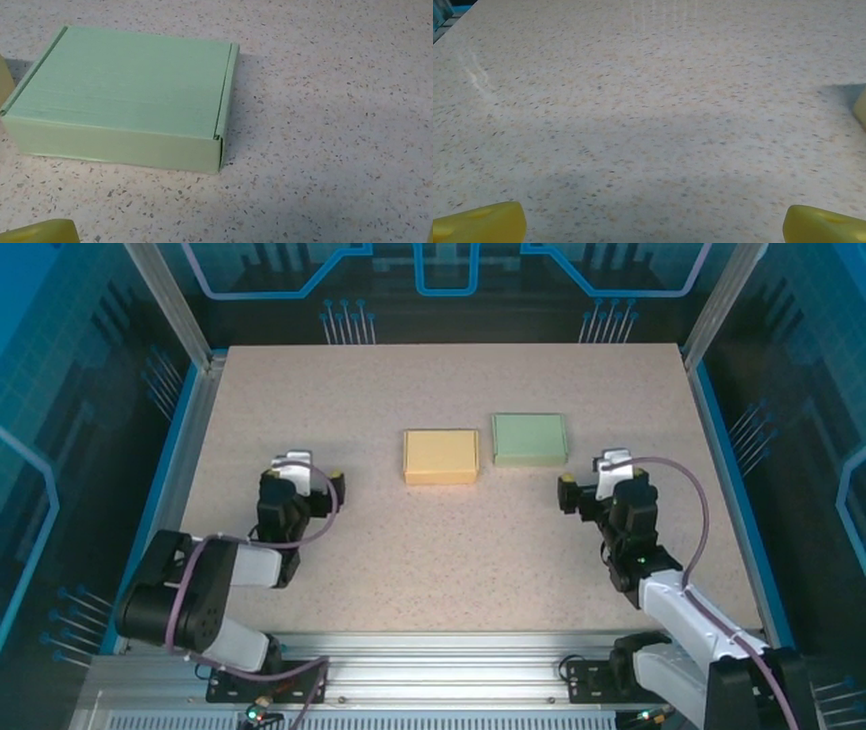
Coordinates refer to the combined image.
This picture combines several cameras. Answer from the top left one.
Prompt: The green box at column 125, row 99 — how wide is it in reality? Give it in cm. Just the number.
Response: 15.1

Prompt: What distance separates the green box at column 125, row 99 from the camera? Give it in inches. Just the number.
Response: 9.7

